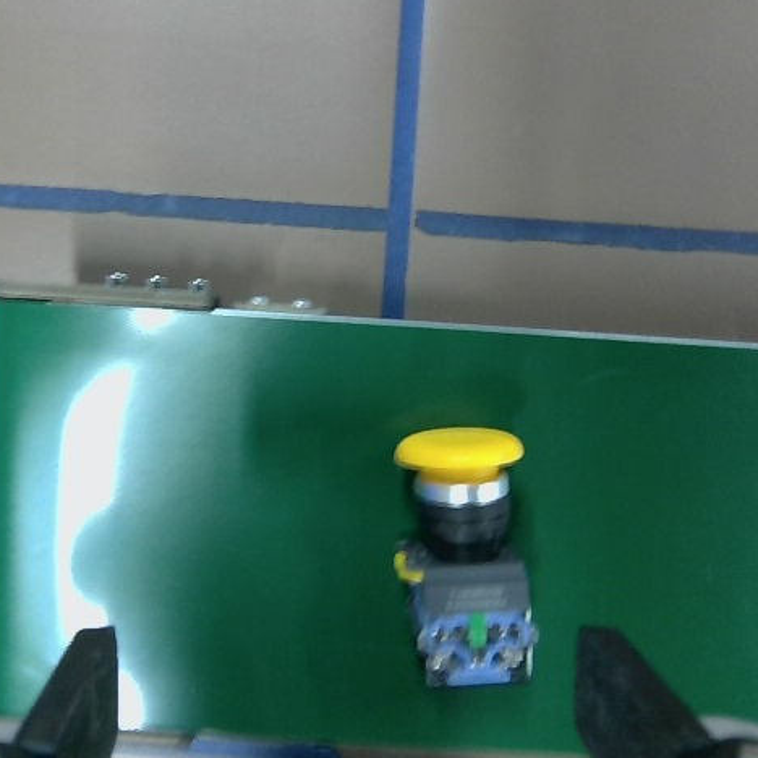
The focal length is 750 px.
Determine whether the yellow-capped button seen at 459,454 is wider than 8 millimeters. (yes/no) Yes.
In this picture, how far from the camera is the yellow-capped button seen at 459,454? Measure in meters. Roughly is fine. It's roughly 0.25 meters from the lens.
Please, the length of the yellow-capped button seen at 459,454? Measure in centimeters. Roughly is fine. Maybe 4 centimeters.
